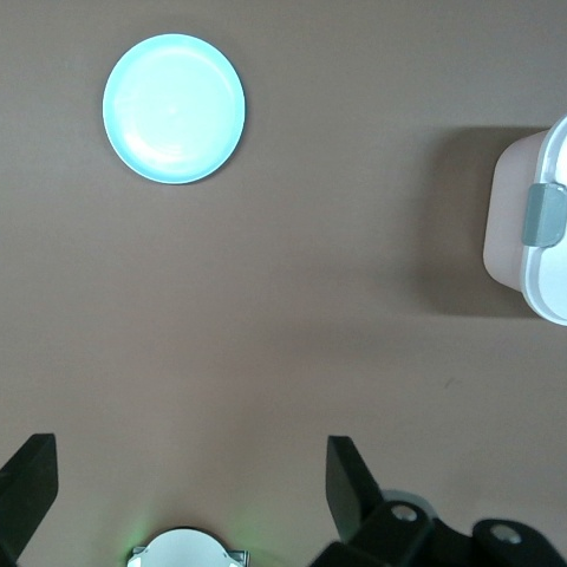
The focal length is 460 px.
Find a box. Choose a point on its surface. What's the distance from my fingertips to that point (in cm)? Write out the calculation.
Where the fingertips would meet: at (191, 461), depth ≈ 16.4 cm
Box: at (554, 225), depth ≈ 47.2 cm
Forward = object depth − fingertip depth = 47.2 − 16.4 = 30.8 cm
Right of the fingertips ≈ 35.8 cm
Down from the fingertips ≈ -12.8 cm
Total distance = √(forward² + right² + down²) = √(30.8² + 35.8² + (-12.8)²) = 48.9 cm
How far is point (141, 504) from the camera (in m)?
0.730
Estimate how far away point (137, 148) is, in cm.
61.1
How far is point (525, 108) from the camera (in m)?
0.595
